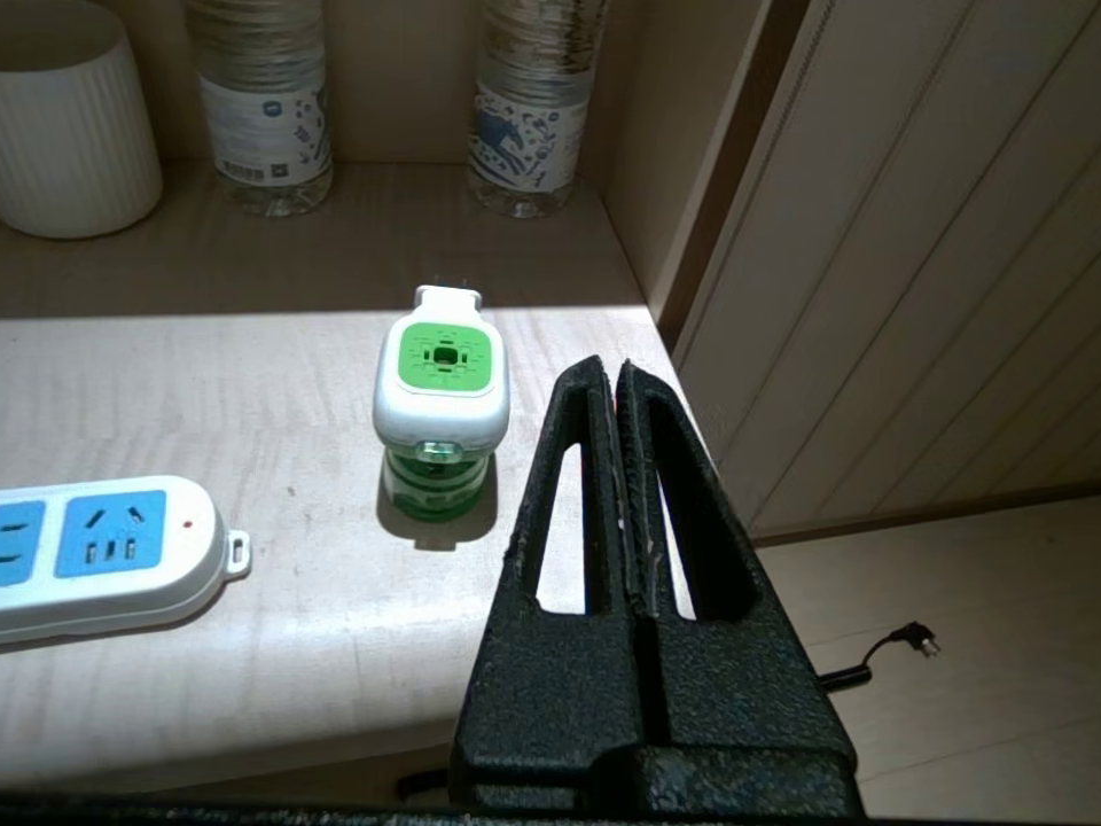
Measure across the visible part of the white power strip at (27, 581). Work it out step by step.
Physical size: about 5.7 cm
Edge pixels: (17, 488), (34, 639)
Size in pixels = sqrt((34 - 17)^2 + (639 - 488)^2) = 152 px
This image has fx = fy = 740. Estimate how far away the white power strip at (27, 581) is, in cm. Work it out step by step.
Depth = focal length * physical size / size in pixels = 740 * 5.7 / 152 = 27.8 cm
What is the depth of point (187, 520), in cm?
28.4
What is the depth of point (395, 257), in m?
0.450
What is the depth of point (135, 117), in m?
0.402
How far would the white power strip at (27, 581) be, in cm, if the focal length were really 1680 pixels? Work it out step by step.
Depth = focal length * physical size / size in pixels = 1680 * 5.7 / 152 = 63.0 cm
